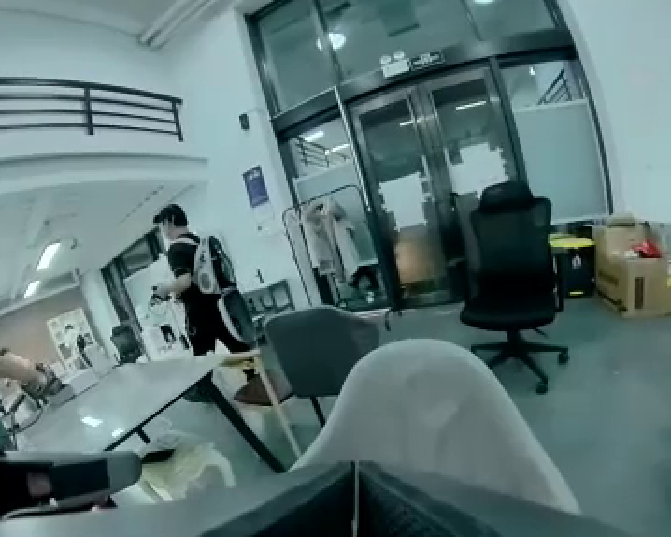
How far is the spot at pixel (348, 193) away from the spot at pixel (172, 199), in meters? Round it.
2.7 m
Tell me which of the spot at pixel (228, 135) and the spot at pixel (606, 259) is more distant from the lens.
the spot at pixel (228, 135)
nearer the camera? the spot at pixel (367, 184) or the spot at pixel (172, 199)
the spot at pixel (367, 184)
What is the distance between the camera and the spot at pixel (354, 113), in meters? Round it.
3.1 m
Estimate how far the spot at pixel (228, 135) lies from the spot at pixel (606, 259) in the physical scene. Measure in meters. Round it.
4.2 m
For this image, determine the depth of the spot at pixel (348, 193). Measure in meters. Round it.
3.2 m
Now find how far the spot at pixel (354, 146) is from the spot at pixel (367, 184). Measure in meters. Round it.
0.4 m
